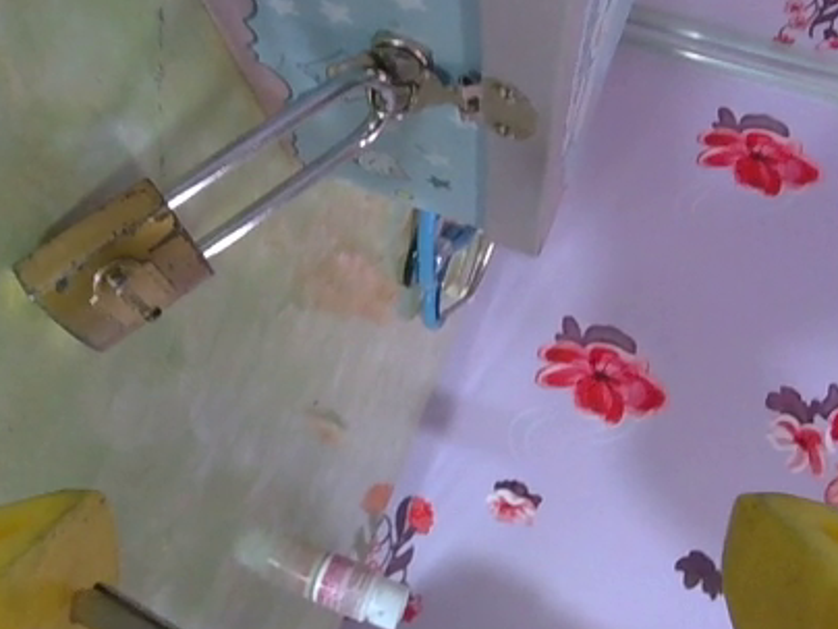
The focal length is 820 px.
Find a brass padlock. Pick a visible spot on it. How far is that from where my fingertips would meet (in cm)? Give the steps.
Where the fingertips would meet: pixel (417, 482), depth ≈ 9.5 cm
Brass padlock: pixel (115, 268), depth ≈ 13.3 cm
Ahead = object depth − fingertip depth = 13.3 − 9.5 = 3.8 cm
Right of the fingertips ≈ -4.9 cm
Down from the fingertips ≈ -2.3 cm
Distance = √(ahead² + right² + down²) = √(3.8² + (-4.9)² + (-2.3)²) = 6.6 cm
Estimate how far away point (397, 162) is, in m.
0.201
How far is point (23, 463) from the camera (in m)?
0.154
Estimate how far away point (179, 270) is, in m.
0.144
